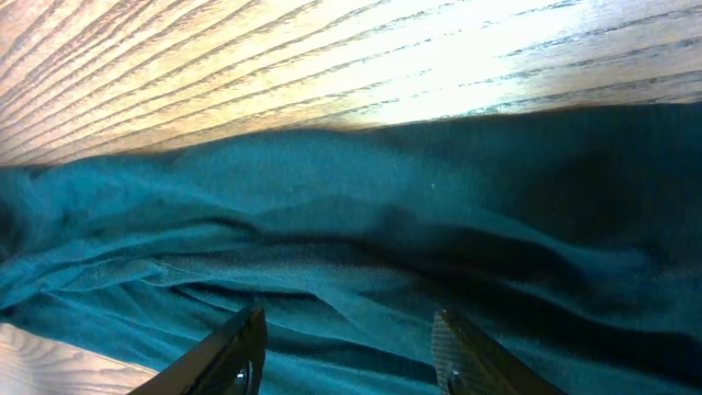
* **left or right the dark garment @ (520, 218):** right
